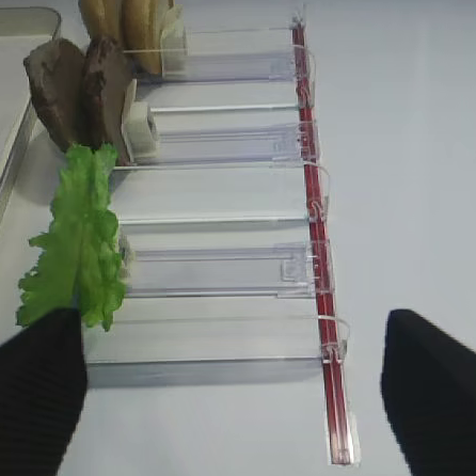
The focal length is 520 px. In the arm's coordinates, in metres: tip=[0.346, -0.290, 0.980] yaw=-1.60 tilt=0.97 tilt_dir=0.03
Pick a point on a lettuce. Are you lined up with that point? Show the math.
Lettuce: at (75, 274)
Where the gripper would land if lowered straight down: (260, 468)
Error right in the image ≈ -0.089 m
Error up in the image ≈ 0.078 m
Image right, in the arm's axes = (cos(yaw), sin(yaw)) = (cos(-1.60), sin(-1.60)) = (-0.029, -1.000)
Image up, in the arm's axes = (-sin(yaw), cos(yaw)) = (1.000, -0.029)
Move = error right × image right + error up × image up = -0.089 × (-0.029, -1.000) + 0.078 × (1.000, -0.029) = (0.081, 0.087) m
Goal = tip + move = (0.346, -0.290) + (0.081, 0.087) = (0.427, -0.203) m
Length of the move = √(0.081² + 0.087²) = 0.119 m
Lined up (within 0.02 m)? 0.119 ≥ 0.02, so no
